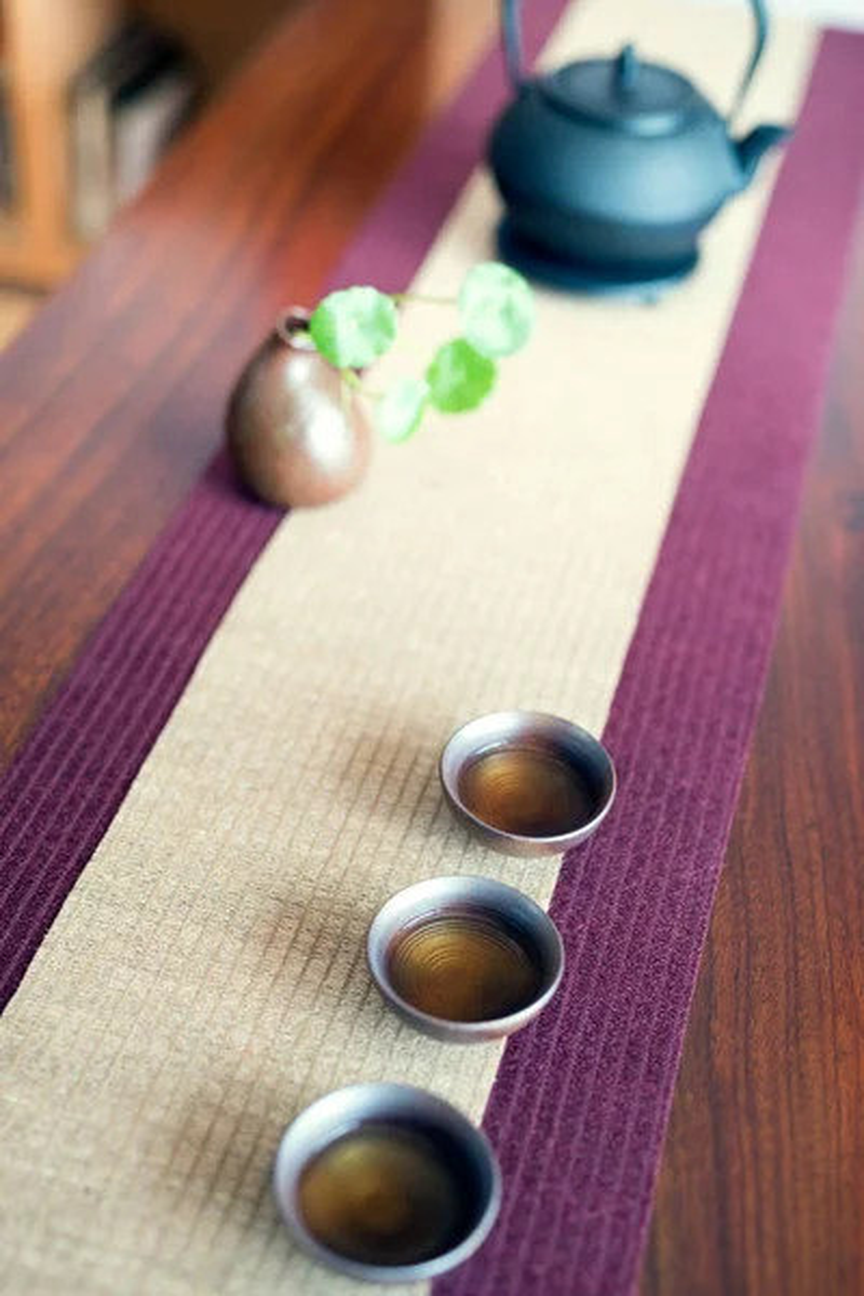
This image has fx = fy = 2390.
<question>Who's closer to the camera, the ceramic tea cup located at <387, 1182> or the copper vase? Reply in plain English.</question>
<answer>It's the ceramic tea cup.</answer>
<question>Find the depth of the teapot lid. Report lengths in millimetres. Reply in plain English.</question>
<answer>Looks like 1179 millimetres.</answer>
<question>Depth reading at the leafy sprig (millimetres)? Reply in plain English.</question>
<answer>About 979 millimetres from the camera.</answer>
